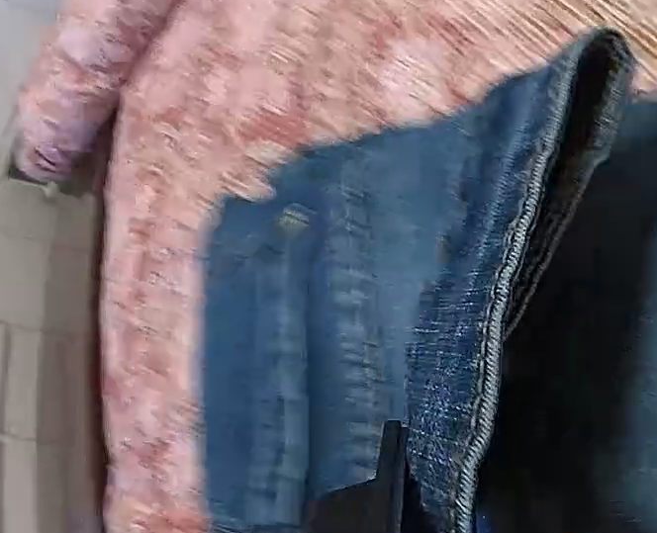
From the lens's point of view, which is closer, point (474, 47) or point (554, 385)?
point (554, 385)

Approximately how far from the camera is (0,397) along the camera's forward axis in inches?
59.84

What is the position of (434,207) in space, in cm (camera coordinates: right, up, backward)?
(3.7, 2.1, -20.9)

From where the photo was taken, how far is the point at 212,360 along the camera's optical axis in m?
0.285

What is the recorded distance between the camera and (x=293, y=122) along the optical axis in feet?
1.126

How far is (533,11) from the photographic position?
0.207 meters

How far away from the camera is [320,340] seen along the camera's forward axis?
9.09 inches

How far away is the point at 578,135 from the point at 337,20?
9.89 inches

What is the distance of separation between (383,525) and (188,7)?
2.396ft

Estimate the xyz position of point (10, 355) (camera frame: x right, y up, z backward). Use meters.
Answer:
(-0.960, -0.248, -1.632)

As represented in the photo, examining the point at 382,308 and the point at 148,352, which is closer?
the point at 382,308

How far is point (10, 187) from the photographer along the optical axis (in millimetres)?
2087

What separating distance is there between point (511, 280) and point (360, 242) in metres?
0.122

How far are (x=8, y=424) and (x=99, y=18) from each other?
1.200m

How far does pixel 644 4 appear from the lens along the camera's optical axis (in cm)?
16.4

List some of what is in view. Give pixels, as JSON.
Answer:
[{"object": "denim", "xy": [496, 323]}]

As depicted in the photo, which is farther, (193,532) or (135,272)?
(135,272)

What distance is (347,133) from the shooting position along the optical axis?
0.288 metres
